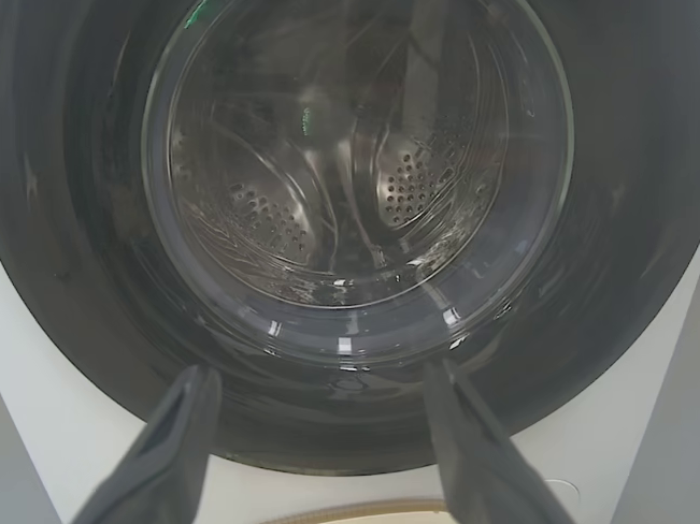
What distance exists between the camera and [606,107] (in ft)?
1.11

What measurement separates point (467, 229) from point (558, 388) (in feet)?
0.47

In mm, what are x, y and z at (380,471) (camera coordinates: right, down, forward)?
(25, 176, 443)

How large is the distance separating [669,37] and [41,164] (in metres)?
0.37

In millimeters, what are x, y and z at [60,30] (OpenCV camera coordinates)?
(-156, -125, 284)

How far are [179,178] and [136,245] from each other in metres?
0.05

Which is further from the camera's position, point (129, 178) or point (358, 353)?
point (358, 353)

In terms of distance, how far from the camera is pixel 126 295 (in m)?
0.36

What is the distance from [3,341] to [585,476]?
549mm

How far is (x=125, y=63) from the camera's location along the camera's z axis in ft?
1.02

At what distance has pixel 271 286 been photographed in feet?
1.40

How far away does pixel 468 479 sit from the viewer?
81 millimetres

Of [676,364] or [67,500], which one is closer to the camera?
[67,500]

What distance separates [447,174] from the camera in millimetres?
413

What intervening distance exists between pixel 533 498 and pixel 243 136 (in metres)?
0.34

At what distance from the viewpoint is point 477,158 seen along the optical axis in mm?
403

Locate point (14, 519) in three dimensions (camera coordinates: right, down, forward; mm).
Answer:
(-428, 328, 647)

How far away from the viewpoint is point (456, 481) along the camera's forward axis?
0.09 meters

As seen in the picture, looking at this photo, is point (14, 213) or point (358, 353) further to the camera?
point (358, 353)

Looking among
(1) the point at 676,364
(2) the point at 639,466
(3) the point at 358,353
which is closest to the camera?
(3) the point at 358,353

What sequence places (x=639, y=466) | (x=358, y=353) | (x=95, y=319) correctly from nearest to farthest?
(x=95, y=319) < (x=358, y=353) < (x=639, y=466)

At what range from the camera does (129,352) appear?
0.37m

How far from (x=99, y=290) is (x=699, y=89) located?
395mm
